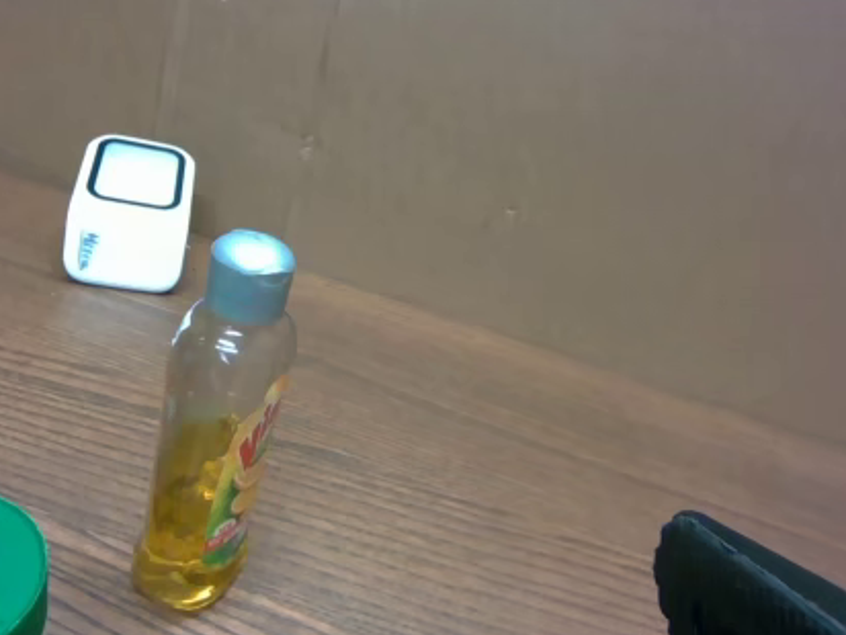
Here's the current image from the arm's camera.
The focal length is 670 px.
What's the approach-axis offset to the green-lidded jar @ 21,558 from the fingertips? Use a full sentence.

Counting only the direction the gripper points, the green-lidded jar @ 21,558 is ahead of the jaw tips by 72 mm.

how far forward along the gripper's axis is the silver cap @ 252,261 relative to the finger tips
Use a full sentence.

In the gripper's forward direction, the gap from the tips to the silver cap @ 252,261 measures 147 mm.

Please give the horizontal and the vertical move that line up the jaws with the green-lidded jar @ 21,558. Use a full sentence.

The gripper is lined up with the green-lidded jar @ 21,558 once it moves 94 mm to the left and 79 mm down.

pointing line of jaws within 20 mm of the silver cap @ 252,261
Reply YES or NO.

NO

